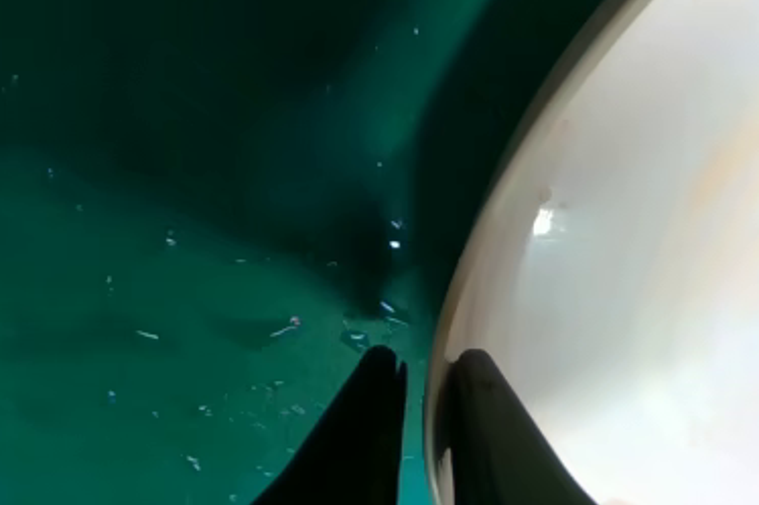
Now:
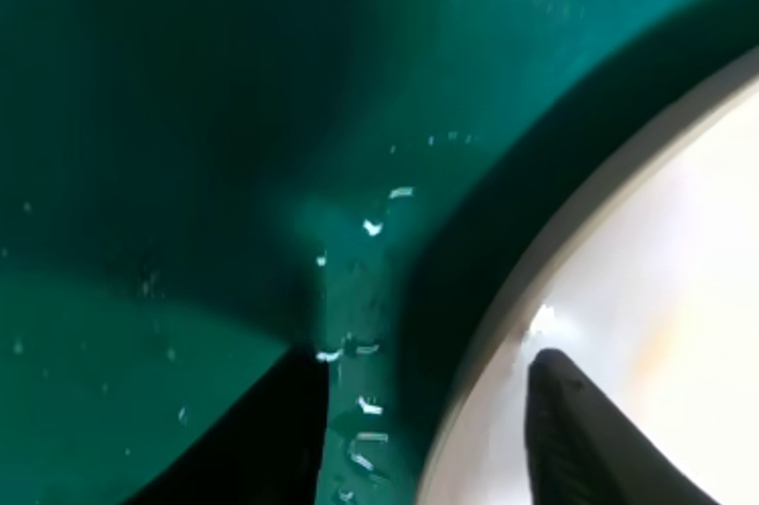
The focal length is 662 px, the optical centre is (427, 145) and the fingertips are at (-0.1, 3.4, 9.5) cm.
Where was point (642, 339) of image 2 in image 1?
[704, 161]
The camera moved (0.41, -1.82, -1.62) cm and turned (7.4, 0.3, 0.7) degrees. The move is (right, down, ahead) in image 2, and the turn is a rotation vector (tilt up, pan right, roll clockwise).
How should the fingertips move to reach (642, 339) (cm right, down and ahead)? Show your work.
In image 1: (704, 161)
Lens distortion: small
With the camera's turn undone = (704, 161) rotated by (-7.4, -0.3, -0.7) degrees = (704, 244)
Parallax in y = 244 - 339 = -95 px
Pixels from centre = 244 - 145 = 99 px
Depth = (focal length · move down - pixels from centre · move ahead) / parallax = (662 · (-1.82) - 99 · (-1.62)) / (-95) = (-1204.84 - (-160.38)) / (-95) = -1044.46 / (-95) = 11.0 cm
Right of the camera = (x - centre x) · depth / focal length = (642 - 427) · 11.0 / 662 = 3.6 cm
Down from the camera = (y - centre y) · depth / focal length = (339 - 145) · 11.0 / 662 = 3.2 cm
From the fingertips = (right, down, depth) - fingertips = (3.6, 3.2, 11.0) - (-0.1, 3.4, 9.5) = (3.7, -0.2, 1.5) cm
Between the fingers? maybe
